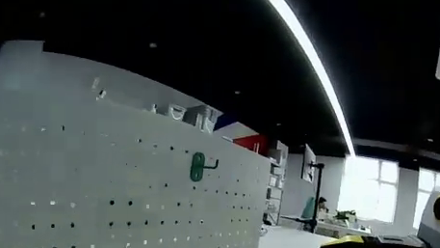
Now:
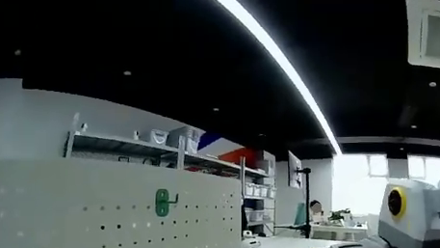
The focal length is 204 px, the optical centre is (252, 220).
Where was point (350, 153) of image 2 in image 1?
[364, 156]
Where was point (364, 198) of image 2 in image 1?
[371, 202]
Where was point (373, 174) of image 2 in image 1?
[382, 180]
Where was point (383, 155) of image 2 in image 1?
[395, 164]
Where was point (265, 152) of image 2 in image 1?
[279, 142]
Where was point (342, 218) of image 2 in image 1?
[347, 219]
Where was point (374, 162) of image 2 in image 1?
[385, 169]
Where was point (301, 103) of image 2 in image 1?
[323, 99]
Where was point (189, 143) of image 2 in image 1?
[205, 122]
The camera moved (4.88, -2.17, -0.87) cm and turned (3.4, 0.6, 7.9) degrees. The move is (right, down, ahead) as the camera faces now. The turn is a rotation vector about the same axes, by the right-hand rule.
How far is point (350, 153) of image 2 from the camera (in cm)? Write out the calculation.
In image 1: (364, 156)
Lens distortion: too large to triangulate
Depth by eye ≈ 522.4 cm
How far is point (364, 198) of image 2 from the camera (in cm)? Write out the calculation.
In image 1: (371, 202)
Lens distortion: too large to triangulate
Depth by eye ≈ 503.6 cm
